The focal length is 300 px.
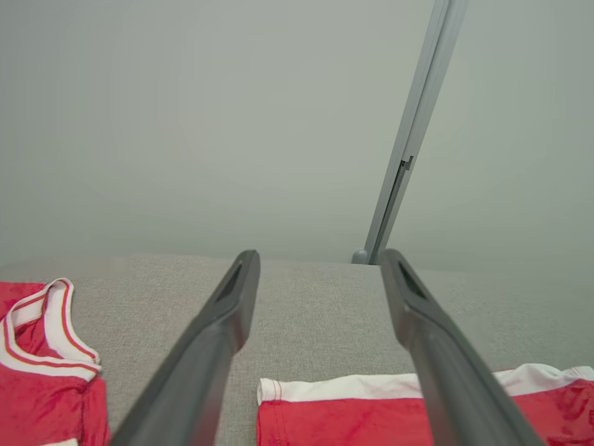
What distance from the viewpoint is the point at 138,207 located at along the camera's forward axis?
2.214 feet

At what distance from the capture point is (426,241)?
820mm

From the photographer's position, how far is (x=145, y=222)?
0.69m

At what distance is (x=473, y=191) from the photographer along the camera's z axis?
74.8cm

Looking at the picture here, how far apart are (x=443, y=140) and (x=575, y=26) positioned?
0.36 metres

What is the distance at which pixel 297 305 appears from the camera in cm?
38.0

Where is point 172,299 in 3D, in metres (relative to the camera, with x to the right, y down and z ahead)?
(-0.140, 0.087, 0.367)

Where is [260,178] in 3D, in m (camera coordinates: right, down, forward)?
(-0.077, -0.095, 0.674)

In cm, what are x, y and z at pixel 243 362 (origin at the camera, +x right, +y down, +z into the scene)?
(-4.9, 13.0, 29.6)

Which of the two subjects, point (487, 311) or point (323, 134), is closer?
point (487, 311)

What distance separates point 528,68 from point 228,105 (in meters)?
0.64

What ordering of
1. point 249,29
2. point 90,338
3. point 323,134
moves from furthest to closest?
point 323,134 > point 249,29 > point 90,338

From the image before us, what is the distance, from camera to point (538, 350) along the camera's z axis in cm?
35.1

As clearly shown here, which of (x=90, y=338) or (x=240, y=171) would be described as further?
(x=240, y=171)

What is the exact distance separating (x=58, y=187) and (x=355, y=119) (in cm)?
60.6

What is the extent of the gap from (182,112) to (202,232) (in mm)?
261

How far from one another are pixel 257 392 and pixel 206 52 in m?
0.54

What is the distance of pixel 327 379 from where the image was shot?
0.943 feet

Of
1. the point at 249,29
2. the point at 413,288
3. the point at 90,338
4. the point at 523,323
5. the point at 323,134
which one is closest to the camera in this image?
the point at 413,288

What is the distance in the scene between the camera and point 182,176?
25.73 inches

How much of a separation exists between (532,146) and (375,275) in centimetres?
57.2

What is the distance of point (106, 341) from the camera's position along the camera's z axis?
304 mm
